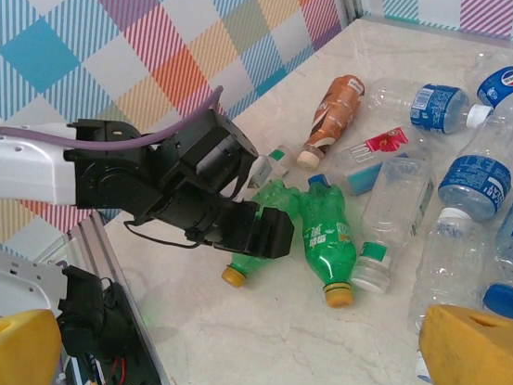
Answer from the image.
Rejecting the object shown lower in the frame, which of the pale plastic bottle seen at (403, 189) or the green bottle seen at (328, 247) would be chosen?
the pale plastic bottle

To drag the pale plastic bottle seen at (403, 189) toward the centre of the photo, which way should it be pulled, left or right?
left

